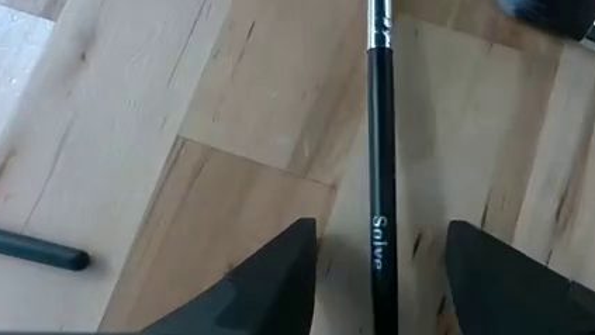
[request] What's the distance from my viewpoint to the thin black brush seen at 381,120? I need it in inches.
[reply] Approximately 4.2 in.
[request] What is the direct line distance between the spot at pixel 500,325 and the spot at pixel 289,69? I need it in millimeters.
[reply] Looks like 77 mm.
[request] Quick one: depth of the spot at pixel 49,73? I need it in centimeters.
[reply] Around 12.5 cm.
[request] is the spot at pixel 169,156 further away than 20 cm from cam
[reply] no
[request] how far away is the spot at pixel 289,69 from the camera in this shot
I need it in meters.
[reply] That's 0.117 m.
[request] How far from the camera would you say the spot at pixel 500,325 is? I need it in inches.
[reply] It's 3.0 in away.
